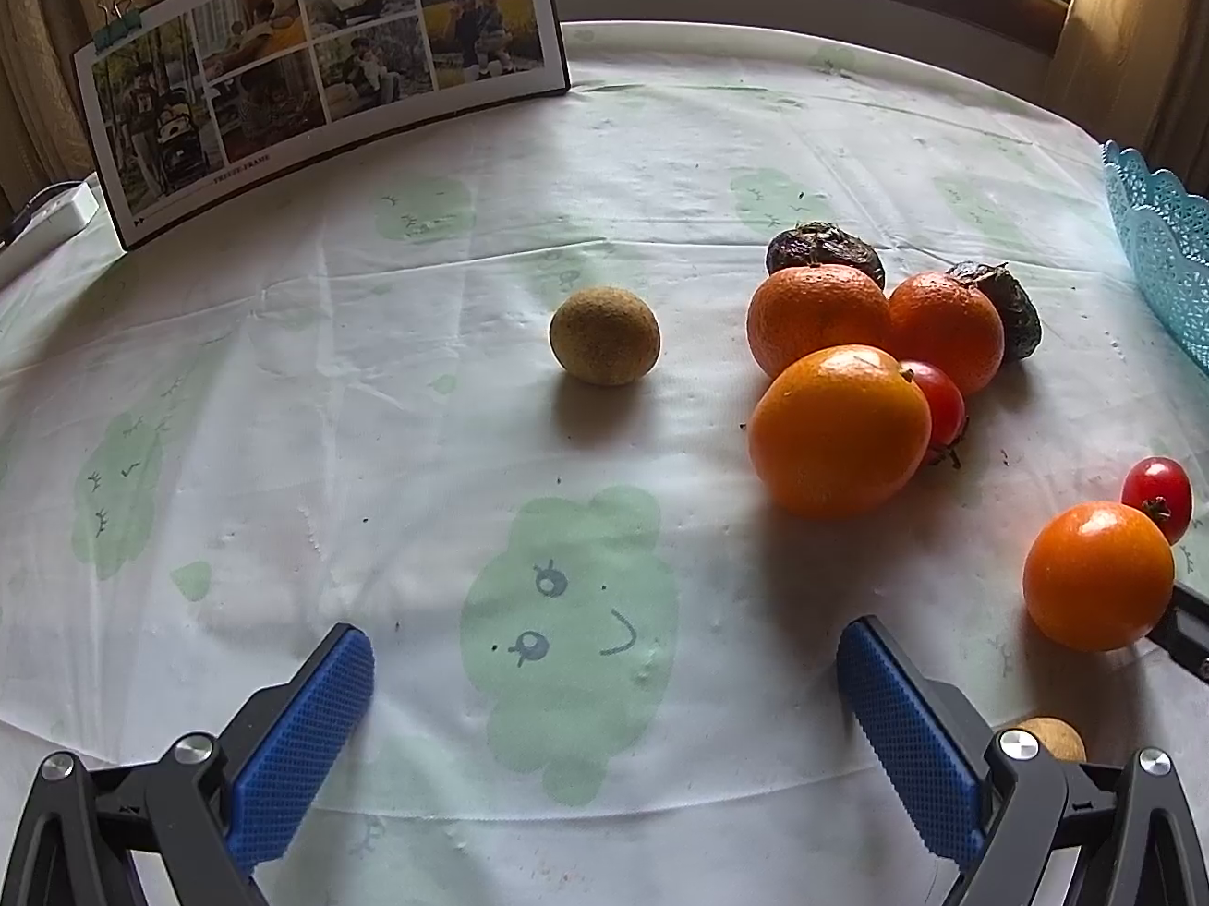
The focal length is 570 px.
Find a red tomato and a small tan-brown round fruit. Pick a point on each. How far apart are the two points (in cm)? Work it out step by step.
Red tomato: at (946, 403), depth ≈ 12.3 cm
Small tan-brown round fruit: at (602, 332), depth ≈ 14.0 cm
Difference across the image ≈ 8.8 cm
Depth difference = 14.0 - 12.3 = 1.7 cm
Total distance = √(difference across the image² + depth difference²) = √(8.8² + 1.7²) = 9.0 cm
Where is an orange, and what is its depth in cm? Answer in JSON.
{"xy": [839, 432], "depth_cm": 10.6}
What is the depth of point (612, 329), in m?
0.14
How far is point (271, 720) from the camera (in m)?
0.07
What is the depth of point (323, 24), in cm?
21.6
